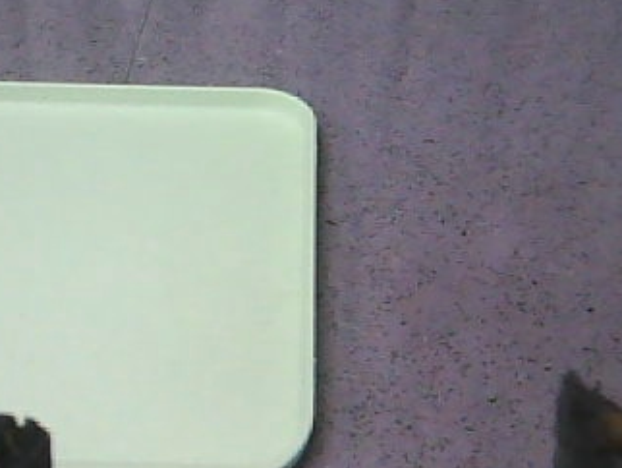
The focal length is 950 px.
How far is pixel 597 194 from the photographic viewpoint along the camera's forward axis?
0.48 meters

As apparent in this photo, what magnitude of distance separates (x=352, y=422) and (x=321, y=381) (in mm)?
23

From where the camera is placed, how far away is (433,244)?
0.45 meters

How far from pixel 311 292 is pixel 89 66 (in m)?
0.24

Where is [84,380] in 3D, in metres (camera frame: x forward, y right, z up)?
(0.377, -0.090, -0.058)

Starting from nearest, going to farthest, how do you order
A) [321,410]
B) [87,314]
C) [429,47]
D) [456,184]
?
[321,410] → [87,314] → [456,184] → [429,47]

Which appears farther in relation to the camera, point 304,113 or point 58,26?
point 58,26

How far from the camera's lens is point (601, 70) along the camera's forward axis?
0.57m

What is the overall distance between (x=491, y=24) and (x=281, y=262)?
0.881 ft

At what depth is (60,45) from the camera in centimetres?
58.4

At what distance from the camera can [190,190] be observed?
0.47 meters

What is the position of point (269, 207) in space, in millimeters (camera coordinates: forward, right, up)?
(463, -20, 13)

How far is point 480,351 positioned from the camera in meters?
0.40

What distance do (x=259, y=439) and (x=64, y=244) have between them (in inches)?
5.67

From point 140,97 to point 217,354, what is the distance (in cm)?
19.6

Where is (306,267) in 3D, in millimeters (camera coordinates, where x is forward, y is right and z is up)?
(425, -2, -15)

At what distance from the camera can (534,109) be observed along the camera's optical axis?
21.25 inches

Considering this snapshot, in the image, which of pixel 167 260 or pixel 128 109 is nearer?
pixel 167 260

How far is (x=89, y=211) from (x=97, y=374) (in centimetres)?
10.4

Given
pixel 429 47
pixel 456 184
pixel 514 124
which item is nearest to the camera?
pixel 456 184

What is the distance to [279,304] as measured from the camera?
41.2 centimetres

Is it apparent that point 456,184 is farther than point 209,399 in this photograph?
Yes

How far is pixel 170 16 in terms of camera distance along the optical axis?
0.62 metres
